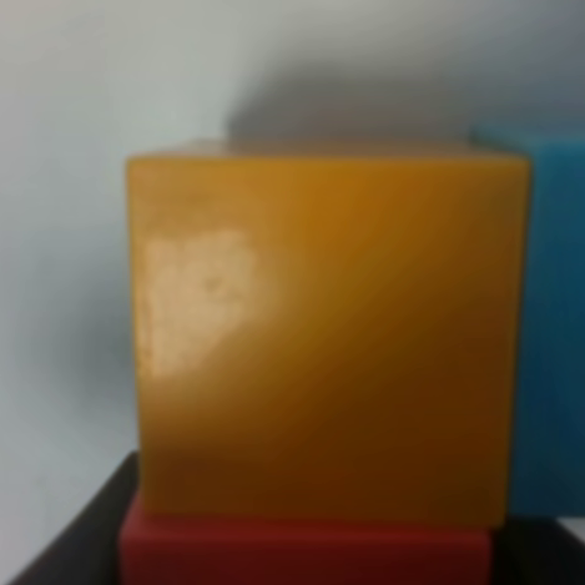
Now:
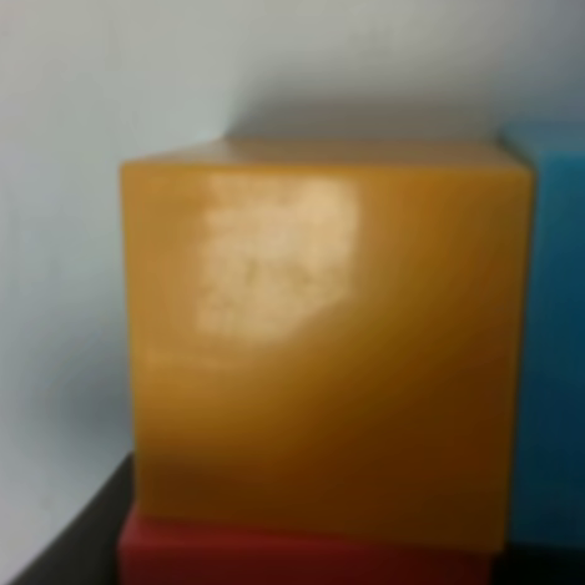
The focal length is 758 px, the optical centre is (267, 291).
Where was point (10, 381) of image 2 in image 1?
[1, 377]
